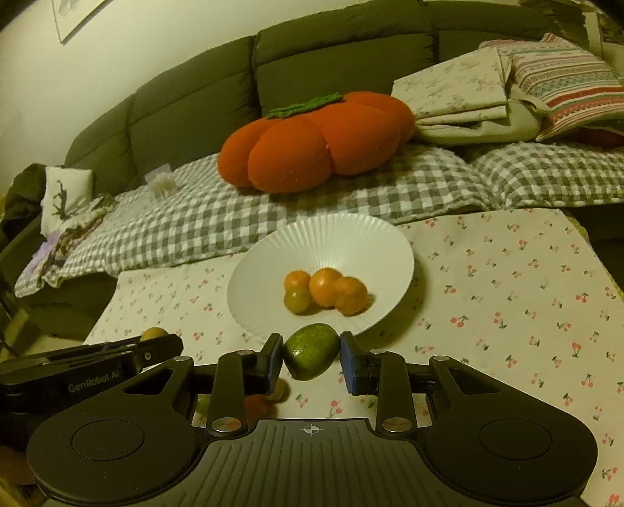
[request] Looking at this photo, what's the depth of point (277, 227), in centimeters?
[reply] Looks like 43.4 centimeters.
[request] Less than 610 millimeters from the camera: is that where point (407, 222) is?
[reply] yes
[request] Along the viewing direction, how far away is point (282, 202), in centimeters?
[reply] 45.1 centimeters or so.
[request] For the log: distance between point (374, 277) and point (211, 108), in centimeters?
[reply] Best guess: 86.6 centimeters.
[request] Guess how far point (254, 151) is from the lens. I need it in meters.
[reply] The camera is 0.410 meters from point (254, 151).
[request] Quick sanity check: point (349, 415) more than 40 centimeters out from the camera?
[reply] no
